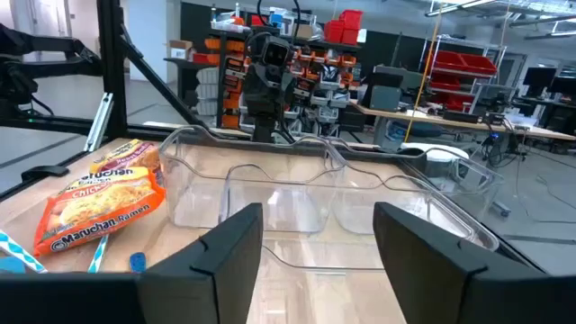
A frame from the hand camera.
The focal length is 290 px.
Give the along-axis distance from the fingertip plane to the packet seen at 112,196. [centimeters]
Around 23.4 centimeters to go.
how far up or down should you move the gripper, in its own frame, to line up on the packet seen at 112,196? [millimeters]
For the arm to point straight at the packet seen at 112,196, its up/down shift in the gripper's own frame is 115 millimeters down.
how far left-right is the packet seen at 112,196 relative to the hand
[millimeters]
237 millimeters to the left to line up with the packet seen at 112,196.
